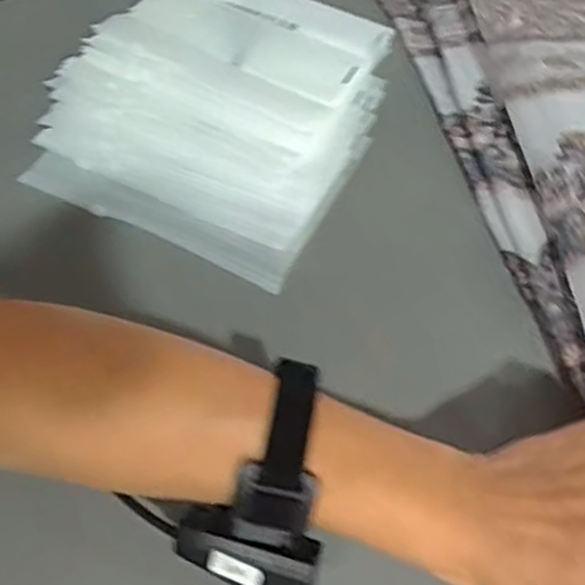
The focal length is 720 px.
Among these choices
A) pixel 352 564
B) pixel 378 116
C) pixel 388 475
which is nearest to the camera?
pixel 388 475

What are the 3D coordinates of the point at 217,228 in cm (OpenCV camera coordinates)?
(-5.5, -4.7, 51.7)

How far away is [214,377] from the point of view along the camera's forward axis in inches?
12.73

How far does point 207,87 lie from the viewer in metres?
0.594

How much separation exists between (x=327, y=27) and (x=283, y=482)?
0.444m

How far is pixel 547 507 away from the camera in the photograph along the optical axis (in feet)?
1.084

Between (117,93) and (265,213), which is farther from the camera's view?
(117,93)

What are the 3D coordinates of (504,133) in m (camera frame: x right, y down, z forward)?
(0.167, -0.127, 0.570)

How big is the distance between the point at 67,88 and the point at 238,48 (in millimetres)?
156

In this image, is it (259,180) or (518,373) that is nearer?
(518,373)

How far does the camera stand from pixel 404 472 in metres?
0.340

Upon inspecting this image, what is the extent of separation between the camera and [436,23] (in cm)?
63.6

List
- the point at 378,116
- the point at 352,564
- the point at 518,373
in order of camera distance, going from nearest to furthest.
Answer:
1. the point at 352,564
2. the point at 518,373
3. the point at 378,116

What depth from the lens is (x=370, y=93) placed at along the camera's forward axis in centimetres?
60.4

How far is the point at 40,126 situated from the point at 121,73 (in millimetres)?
81

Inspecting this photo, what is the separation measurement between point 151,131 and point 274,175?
0.108m

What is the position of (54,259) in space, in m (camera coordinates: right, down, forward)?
(-0.186, -0.026, 0.552)

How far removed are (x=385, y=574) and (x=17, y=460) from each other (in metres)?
0.214

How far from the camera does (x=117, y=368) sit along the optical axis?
0.310 meters

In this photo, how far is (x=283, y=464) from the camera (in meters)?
0.325

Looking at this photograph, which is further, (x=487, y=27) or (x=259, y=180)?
(x=487, y=27)

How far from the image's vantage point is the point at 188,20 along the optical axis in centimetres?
63.4

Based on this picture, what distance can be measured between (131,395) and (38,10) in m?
0.530
